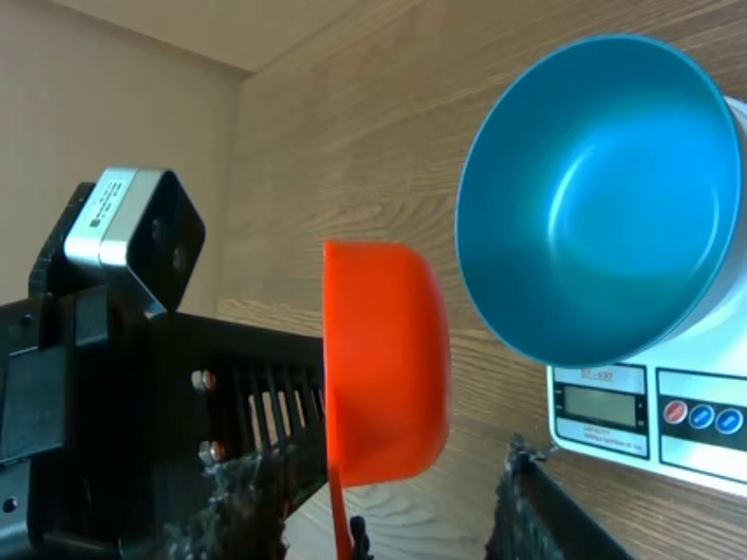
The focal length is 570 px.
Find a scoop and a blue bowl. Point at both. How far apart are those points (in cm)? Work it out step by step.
Scoop: at (385, 308), depth ≈ 12.9 cm
Blue bowl: at (599, 198), depth ≈ 34.6 cm
Difference across the image ≈ 13.7 cm
Depth difference = 34.6 - 12.9 = 21.7 cm
Distance = √(difference across the image² + depth difference²) = √(13.7² + 21.7²) = 25.7 cm
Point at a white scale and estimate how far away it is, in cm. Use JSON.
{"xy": [695, 413], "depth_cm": 30.9}
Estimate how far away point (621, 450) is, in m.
0.345
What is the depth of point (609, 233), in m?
0.341
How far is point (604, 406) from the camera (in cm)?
35.2
